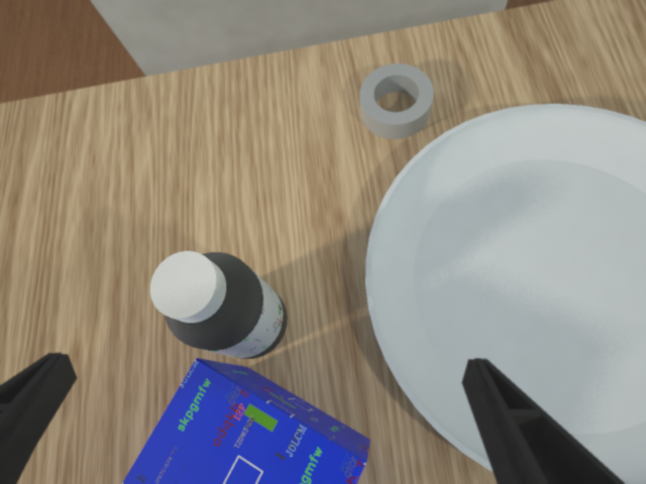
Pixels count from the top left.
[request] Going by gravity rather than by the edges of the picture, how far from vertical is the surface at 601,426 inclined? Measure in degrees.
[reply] 90
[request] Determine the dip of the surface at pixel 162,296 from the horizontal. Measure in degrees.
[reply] 0
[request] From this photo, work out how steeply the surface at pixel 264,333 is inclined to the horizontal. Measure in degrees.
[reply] 90
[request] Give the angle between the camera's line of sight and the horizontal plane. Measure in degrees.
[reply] 70
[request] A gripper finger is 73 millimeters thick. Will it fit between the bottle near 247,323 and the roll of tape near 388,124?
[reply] Yes.
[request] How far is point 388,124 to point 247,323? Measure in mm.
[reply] 174
